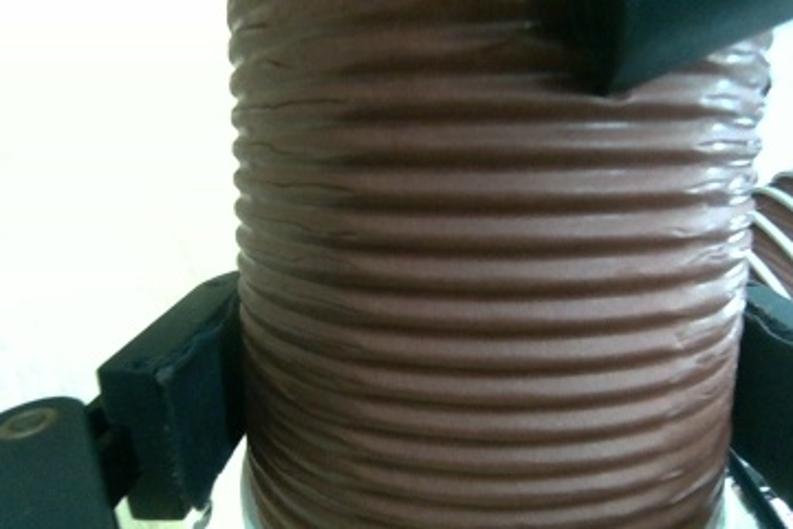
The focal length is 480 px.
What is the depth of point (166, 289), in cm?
17.0
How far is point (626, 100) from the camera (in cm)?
4.6
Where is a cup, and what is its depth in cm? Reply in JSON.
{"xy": [494, 307], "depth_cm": 4.9}
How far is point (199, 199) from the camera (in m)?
0.214
